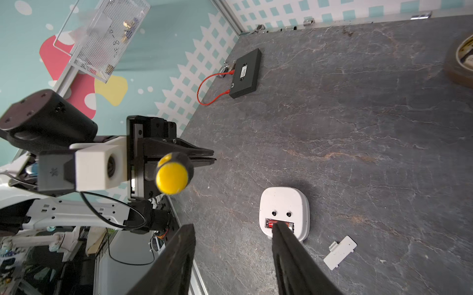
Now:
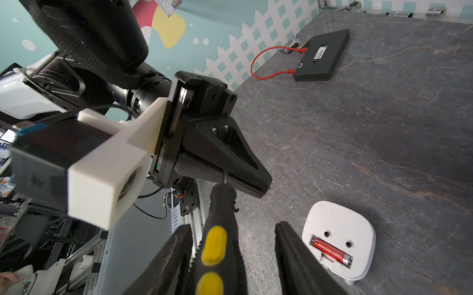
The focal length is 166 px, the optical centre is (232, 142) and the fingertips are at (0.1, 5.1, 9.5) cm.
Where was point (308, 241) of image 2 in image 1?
[264, 225]
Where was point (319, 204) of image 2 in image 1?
[265, 192]
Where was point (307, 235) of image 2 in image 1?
[262, 220]
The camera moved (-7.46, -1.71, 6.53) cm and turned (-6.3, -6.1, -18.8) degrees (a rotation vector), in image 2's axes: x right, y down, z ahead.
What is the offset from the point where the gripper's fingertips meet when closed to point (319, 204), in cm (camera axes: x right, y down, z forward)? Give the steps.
Match in image 1: (265, 192)
Lens distortion: small
With the camera's turn undone = (265, 192) rotated by (6.3, 6.1, 18.8) degrees = (267, 184)
Disparity in x = 267 - 319 = -52 px
Pixels from centre = 267 - 232 = 35 px
Depth = (focal length * move right - pixels from centre * move ahead) / disparity = (166 * (-7.46) - 35 * 6.53) / (-52) = (-1238.36 - 228.55) / (-52) = -1466.91 / (-52) = 28.2 cm
Right of the camera ~ 14.7 cm
Down from the camera ~ 9.8 cm
Offset = (right, down, depth) - fingertips = (14.7, 9.8, 28.2) - (0.1, 5.1, 9.5) = (14.6, 4.7, 18.7) cm
Between the fingers? no
